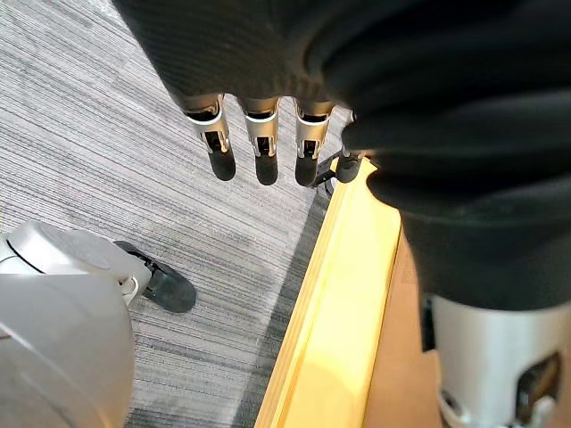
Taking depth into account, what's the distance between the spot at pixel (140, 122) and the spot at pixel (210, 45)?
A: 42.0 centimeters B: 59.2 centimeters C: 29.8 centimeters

B

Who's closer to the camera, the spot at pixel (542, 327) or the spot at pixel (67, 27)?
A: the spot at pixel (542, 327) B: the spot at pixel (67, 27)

A

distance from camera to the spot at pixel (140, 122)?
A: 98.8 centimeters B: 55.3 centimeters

B

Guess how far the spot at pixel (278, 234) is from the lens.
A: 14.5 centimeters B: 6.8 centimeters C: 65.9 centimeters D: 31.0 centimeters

C

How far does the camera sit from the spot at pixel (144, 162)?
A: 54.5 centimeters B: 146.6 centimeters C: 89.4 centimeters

A

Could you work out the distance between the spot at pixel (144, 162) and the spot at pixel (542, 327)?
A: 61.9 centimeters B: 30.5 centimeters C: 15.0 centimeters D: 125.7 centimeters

A

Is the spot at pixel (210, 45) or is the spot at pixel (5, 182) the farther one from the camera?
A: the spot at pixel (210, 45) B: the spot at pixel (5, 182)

B

